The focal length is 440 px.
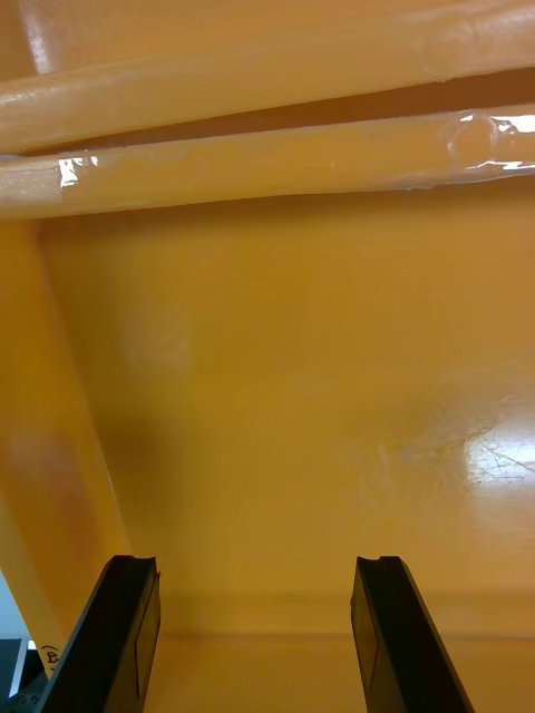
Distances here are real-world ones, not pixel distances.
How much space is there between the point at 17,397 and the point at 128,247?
0.244 feet

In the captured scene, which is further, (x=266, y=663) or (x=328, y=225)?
(x=266, y=663)

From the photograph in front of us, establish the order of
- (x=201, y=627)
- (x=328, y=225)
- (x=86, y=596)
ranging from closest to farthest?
1. (x=328, y=225)
2. (x=86, y=596)
3. (x=201, y=627)

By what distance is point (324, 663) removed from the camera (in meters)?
0.265

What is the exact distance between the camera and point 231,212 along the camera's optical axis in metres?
0.176

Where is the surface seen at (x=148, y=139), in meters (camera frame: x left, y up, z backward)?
(0.027, 0.054, -0.109)

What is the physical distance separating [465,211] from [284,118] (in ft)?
0.313

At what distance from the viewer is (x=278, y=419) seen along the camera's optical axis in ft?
0.701

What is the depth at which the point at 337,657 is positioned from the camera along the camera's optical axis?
26.6 cm

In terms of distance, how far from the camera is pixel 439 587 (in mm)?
252

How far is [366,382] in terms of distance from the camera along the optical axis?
20.2cm

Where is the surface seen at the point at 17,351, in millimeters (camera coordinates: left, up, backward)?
(94, 2, -171)

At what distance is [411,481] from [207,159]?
0.606 feet

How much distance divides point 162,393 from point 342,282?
100 millimetres

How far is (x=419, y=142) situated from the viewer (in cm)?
10.5

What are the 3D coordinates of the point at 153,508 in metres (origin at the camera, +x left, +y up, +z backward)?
(0.058, -0.085, -0.244)

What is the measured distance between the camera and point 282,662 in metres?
0.269

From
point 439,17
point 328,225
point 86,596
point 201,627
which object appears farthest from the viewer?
point 201,627

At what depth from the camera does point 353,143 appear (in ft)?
0.347

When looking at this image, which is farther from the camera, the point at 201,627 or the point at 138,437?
the point at 201,627

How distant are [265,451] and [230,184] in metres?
0.145

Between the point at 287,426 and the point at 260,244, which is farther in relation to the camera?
the point at 287,426

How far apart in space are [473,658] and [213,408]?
0.723 ft
